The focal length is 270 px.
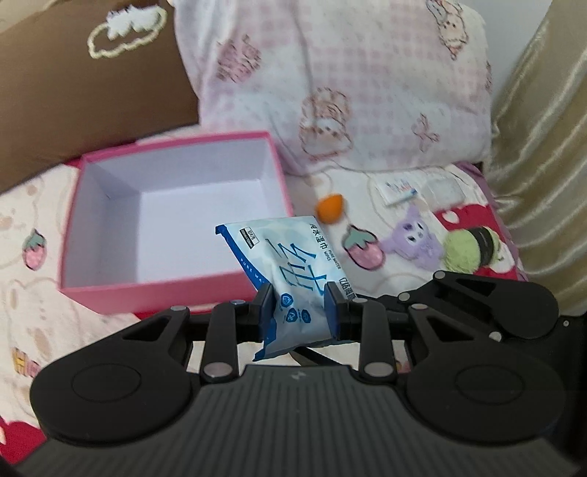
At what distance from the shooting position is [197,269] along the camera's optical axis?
370 mm

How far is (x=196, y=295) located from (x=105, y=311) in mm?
148

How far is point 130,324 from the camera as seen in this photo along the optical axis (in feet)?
1.012

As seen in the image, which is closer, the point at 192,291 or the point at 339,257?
the point at 192,291

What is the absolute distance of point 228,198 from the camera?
0.438m

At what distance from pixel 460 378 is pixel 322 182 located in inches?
17.65

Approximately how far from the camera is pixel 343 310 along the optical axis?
0.360ft

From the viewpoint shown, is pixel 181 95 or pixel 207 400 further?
pixel 181 95

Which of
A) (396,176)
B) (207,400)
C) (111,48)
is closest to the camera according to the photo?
(207,400)

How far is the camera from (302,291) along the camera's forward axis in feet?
0.521

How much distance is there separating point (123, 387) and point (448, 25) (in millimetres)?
649

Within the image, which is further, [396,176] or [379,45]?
[396,176]

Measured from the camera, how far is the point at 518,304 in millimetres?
112

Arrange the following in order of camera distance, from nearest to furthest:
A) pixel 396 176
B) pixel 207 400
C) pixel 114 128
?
1. pixel 207 400
2. pixel 114 128
3. pixel 396 176

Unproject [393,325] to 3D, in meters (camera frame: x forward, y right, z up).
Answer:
(0.090, 0.035, -0.036)

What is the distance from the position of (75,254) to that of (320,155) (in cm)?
41.3

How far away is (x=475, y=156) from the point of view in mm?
545

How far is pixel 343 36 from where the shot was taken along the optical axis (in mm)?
368

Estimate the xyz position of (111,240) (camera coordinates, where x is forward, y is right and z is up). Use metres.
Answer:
(0.362, -0.292, -0.021)

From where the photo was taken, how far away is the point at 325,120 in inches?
16.94

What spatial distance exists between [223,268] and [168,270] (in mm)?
82

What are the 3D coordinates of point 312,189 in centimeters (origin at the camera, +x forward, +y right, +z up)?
(47.3, 2.7, 6.6)

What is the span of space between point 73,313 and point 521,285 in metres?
0.502
